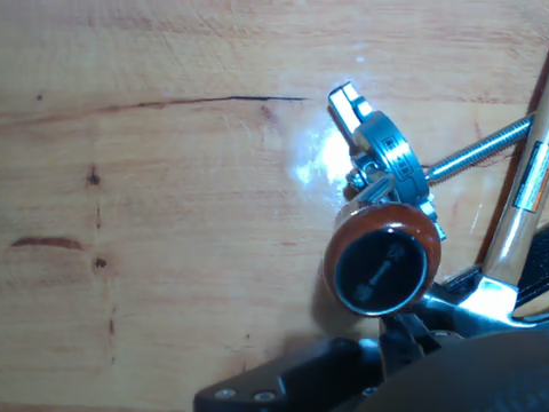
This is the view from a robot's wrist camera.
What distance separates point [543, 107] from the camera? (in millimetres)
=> Approx. 398 millimetres.
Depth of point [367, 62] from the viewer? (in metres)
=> Approx. 0.450 metres.
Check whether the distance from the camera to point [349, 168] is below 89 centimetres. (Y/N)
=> Y.
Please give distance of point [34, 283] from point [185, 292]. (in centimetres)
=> Approx. 13.2 centimetres.
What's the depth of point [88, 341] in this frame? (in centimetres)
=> Approx. 46.2 centimetres.
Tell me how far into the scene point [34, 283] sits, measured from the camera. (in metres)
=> Approx. 0.468 metres.
